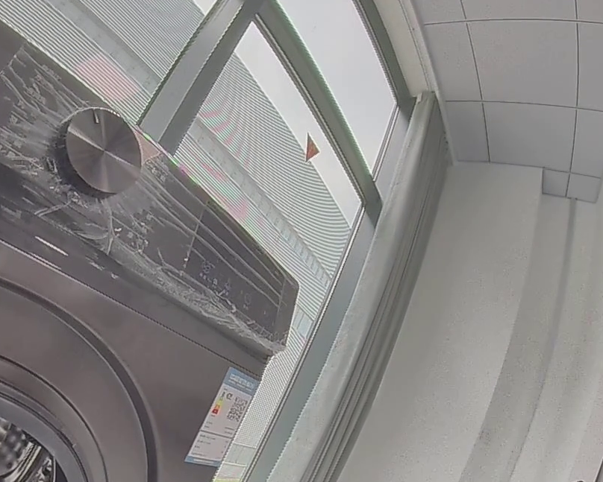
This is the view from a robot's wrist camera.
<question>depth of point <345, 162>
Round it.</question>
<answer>Approximately 2.07 metres</answer>
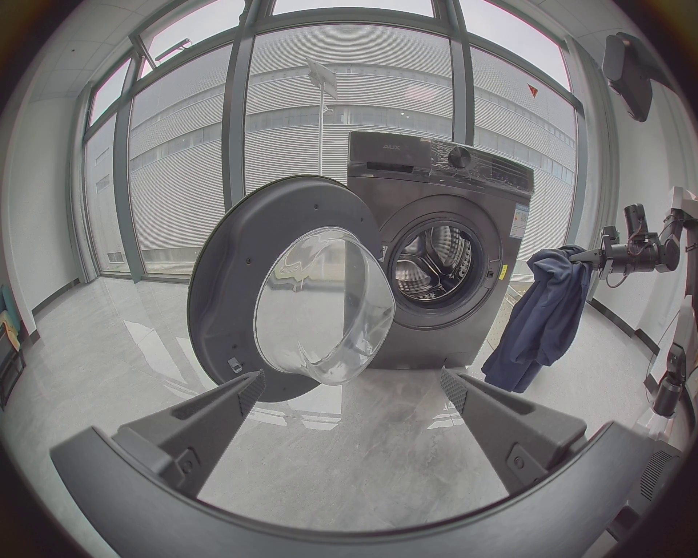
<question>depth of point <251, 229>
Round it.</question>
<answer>Approximately 0.21 metres</answer>
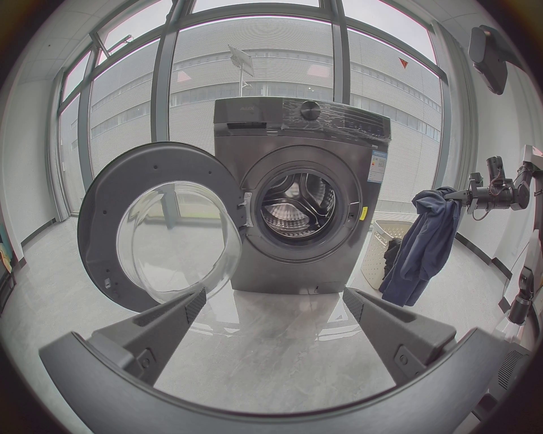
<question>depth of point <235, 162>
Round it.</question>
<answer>Approximately 0.44 metres</answer>
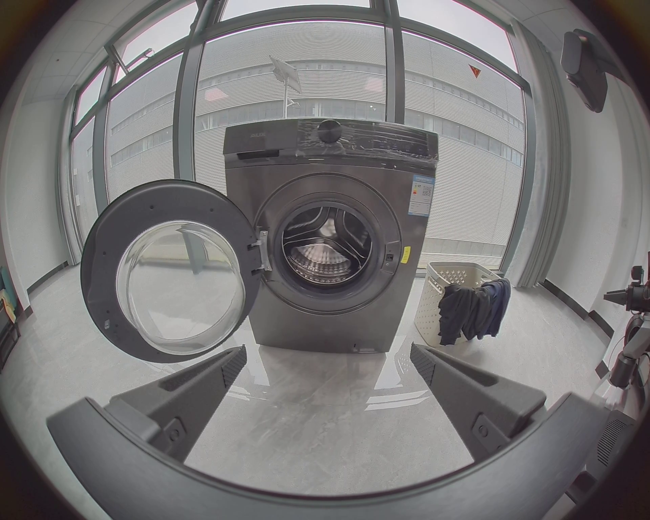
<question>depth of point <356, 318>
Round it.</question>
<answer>Approximately 0.60 metres</answer>
